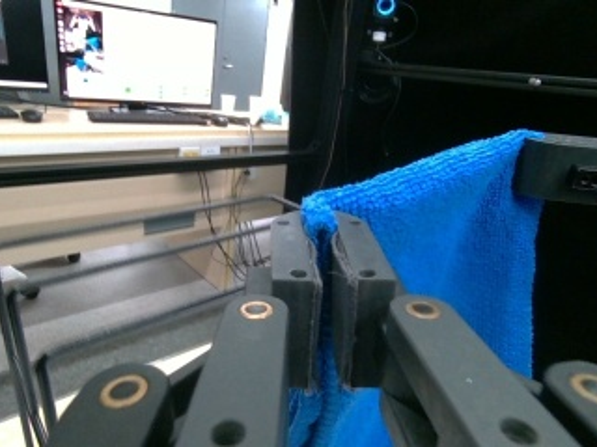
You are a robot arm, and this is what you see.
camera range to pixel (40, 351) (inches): 50.8
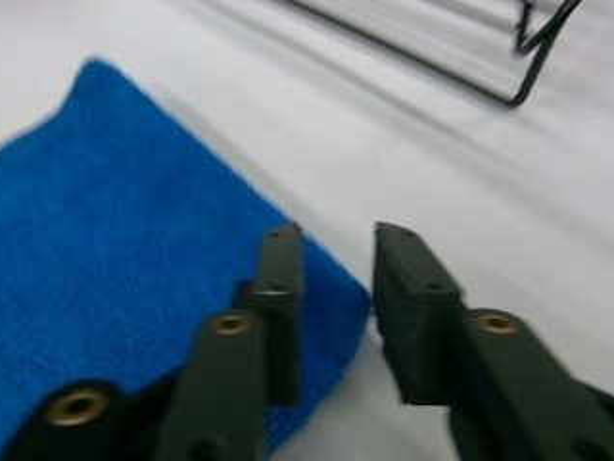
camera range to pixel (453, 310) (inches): 2.9
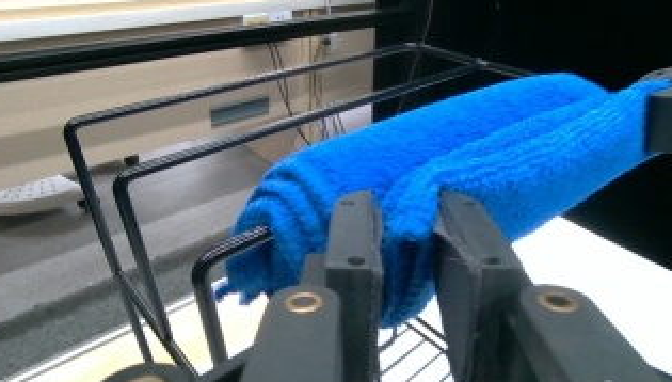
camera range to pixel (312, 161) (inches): 4.3
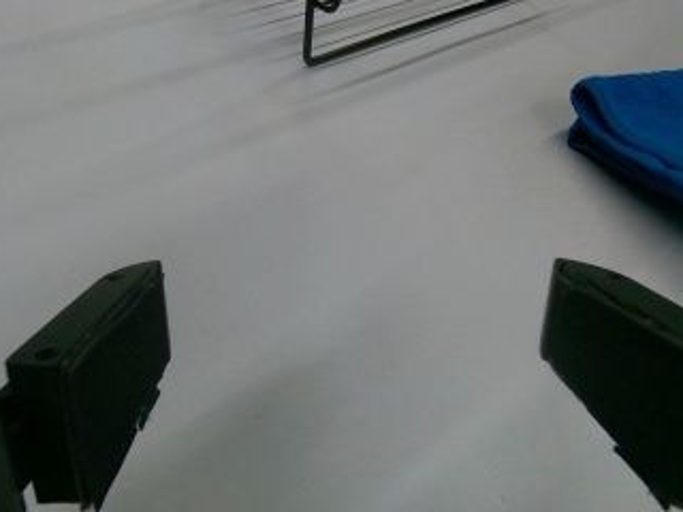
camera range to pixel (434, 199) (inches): 7.8
